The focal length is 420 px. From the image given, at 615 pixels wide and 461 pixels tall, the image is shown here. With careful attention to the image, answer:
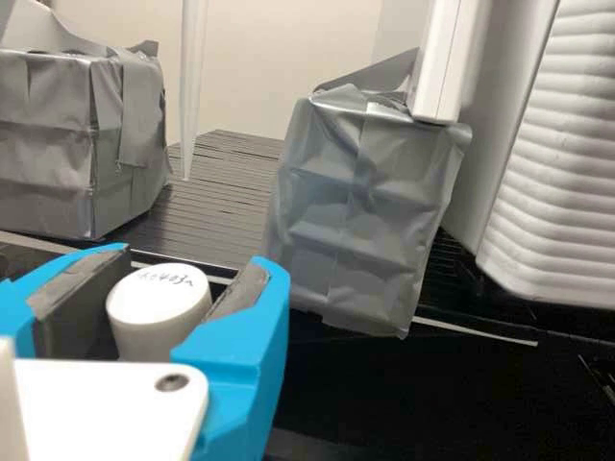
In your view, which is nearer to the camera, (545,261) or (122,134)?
(545,261)

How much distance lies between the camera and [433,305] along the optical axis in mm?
268

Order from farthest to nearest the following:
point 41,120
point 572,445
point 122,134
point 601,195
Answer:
point 572,445, point 122,134, point 41,120, point 601,195

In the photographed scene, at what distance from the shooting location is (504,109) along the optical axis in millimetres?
219

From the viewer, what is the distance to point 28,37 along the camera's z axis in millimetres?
273

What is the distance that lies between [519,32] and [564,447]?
378 millimetres

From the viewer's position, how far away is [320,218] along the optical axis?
0.22m

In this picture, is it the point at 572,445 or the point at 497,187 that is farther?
the point at 572,445

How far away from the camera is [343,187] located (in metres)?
0.21

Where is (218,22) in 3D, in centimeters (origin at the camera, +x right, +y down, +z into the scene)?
(-16.7, -39.5, 80.0)

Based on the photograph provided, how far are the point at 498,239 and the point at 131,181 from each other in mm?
244

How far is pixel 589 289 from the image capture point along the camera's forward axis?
196 mm

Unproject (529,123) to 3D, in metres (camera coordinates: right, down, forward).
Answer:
(0.103, -0.050, 0.196)

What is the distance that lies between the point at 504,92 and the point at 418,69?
50mm

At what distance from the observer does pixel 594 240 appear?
0.615ft

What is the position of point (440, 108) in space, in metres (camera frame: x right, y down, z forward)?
(0.059, -0.054, 0.185)

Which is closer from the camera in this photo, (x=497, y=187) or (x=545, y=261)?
(x=545, y=261)

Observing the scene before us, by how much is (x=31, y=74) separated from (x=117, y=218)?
0.329 ft

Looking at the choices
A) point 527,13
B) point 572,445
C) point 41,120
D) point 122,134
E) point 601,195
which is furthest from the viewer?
point 572,445

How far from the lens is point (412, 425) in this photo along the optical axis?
39.0cm

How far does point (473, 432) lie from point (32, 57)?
0.45 m

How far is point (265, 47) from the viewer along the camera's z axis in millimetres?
796

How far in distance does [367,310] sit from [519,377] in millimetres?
330
